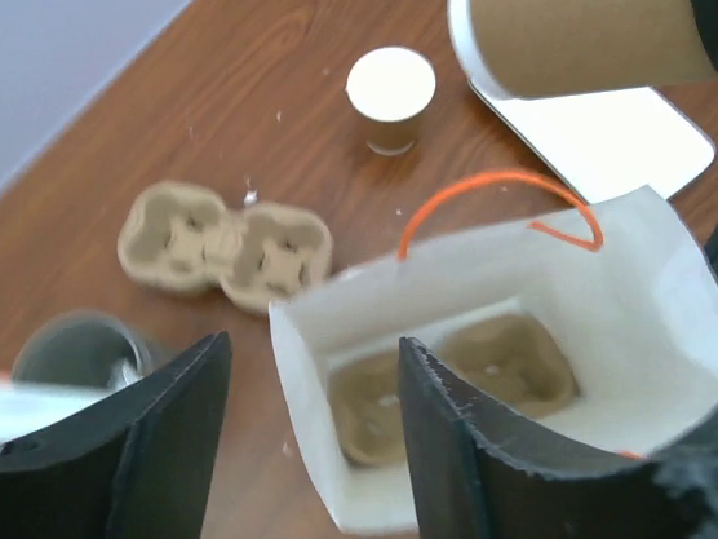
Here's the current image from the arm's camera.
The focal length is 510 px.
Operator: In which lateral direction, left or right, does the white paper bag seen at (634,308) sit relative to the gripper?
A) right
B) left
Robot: A
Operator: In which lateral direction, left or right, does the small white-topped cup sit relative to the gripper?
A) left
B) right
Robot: B
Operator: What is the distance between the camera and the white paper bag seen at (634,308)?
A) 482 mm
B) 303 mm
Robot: B
